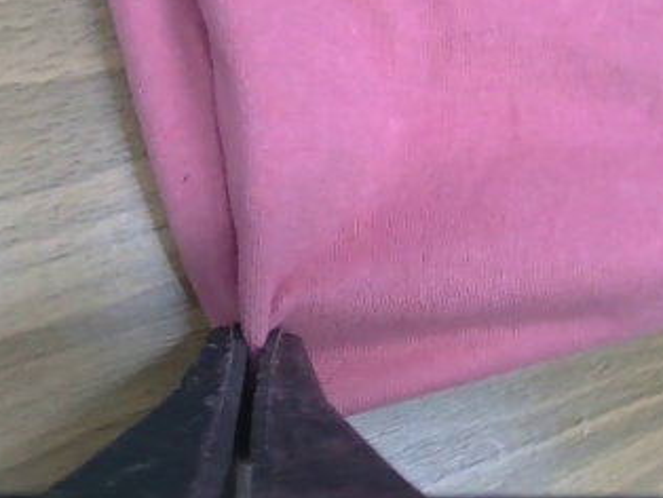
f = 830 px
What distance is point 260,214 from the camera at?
I'd say 145 mm.
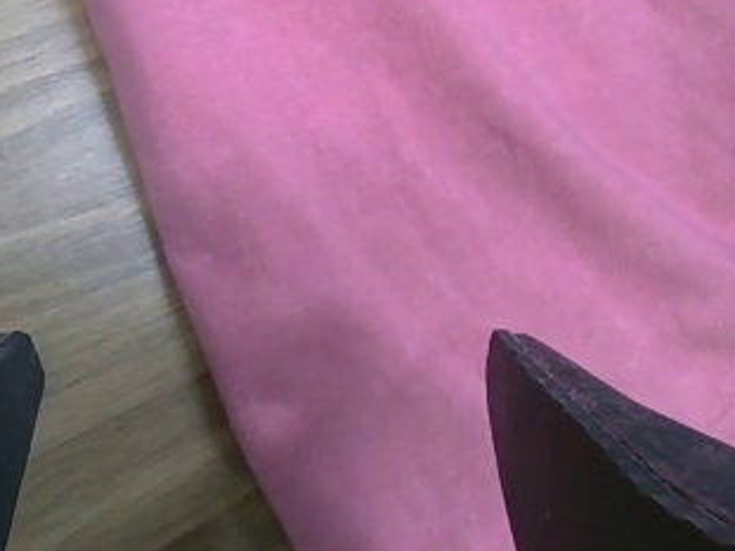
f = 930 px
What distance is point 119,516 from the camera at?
I'd say 159 mm.
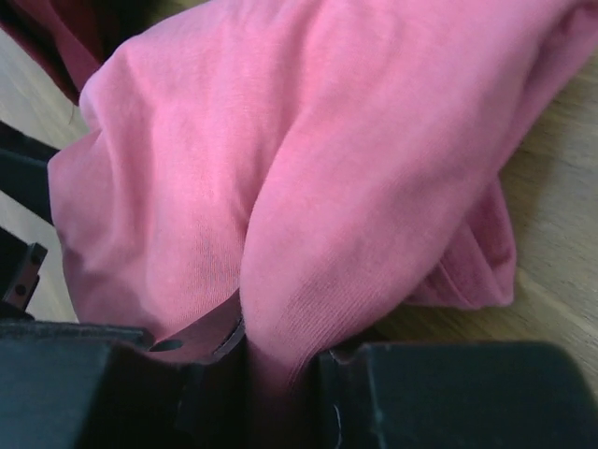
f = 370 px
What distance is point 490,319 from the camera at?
I'd say 108 mm.
